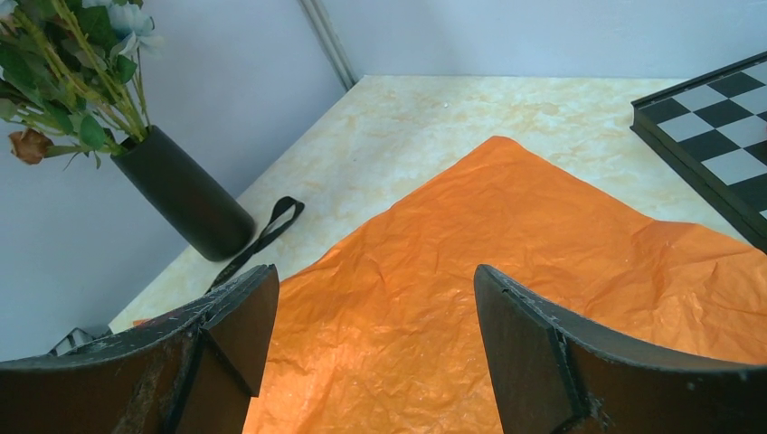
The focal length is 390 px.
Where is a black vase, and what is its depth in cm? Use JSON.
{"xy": [174, 183], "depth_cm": 53.4}
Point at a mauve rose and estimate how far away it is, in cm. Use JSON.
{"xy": [30, 144], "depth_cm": 49.1}
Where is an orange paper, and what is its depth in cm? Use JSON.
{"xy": [376, 365], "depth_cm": 39.8}
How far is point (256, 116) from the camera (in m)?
0.797
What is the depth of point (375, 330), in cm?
42.6
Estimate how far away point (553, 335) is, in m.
0.083
